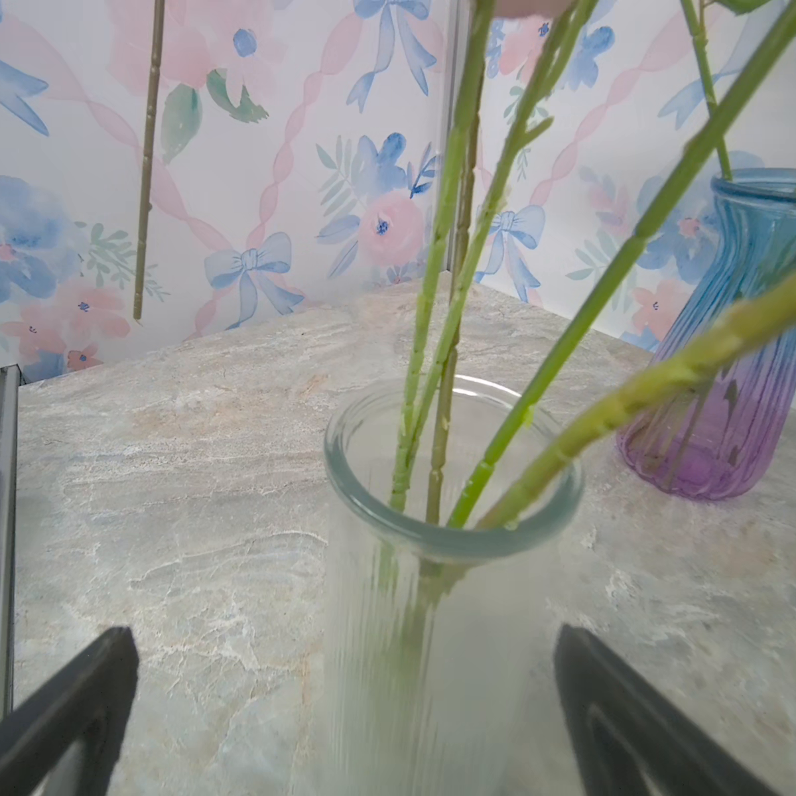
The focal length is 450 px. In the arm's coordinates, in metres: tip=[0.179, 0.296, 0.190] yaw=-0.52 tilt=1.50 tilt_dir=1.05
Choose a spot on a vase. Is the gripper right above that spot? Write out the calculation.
Vase: at (700, 446)
Spot straight below the gripper: below the image
Offset right in the image: about 0.282 m
Offset up in the image: about 0.225 m
Image right, in the arm's axes = (cos(yaw), sin(yaw)) = (cos(-0.52), sin(-0.52)) = (0.868, -0.497)
Image up, in the arm's axes = (-sin(yaw), cos(yaw)) = (0.497, 0.868)
Move = offset right * image right + offset up * image up = 0.282 * (0.868, -0.497) + 0.225 * (0.497, 0.868) = (0.357, 0.055) m
Target = tip + move = (0.179, 0.296) + (0.357, 0.055) = (0.536, 0.351) m
Distance to move = sqrt(0.357^2 + 0.055^2) = 0.361 m
Lined up (within 0.02 m)? 0.361 >= 0.02, so no
